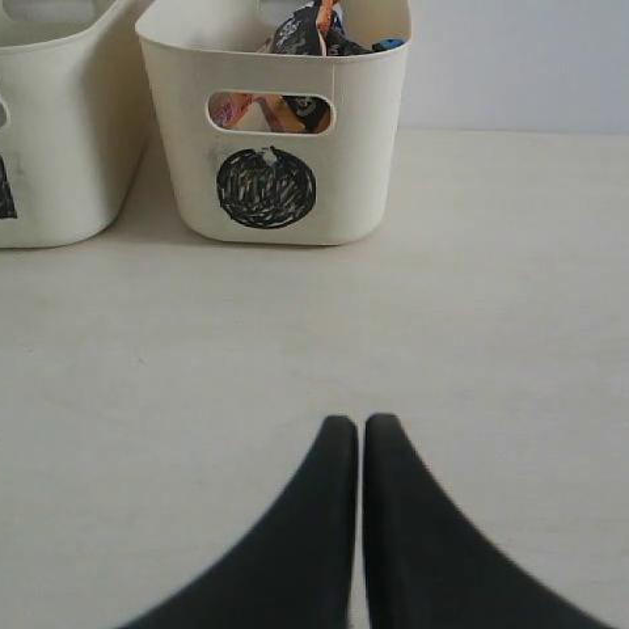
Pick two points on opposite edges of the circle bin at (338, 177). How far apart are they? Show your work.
Actual span ≈ 15.8 cm
Opposite edges: (159, 122), (397, 122)
Apparent span = 397 - 159 = 238 px
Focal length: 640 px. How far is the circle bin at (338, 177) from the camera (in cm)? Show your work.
Distance from the camera = focal length * actual span / apparent span = 640 * 15.8 / 238 = 42.5 cm
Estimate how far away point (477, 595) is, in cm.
6.5
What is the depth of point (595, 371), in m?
0.379
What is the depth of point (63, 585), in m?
0.267
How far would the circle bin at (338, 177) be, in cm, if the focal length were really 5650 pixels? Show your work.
Distance from the camera = focal length * actual span / apparent span = 5650 * 15.8 / 238 = 375.1 cm
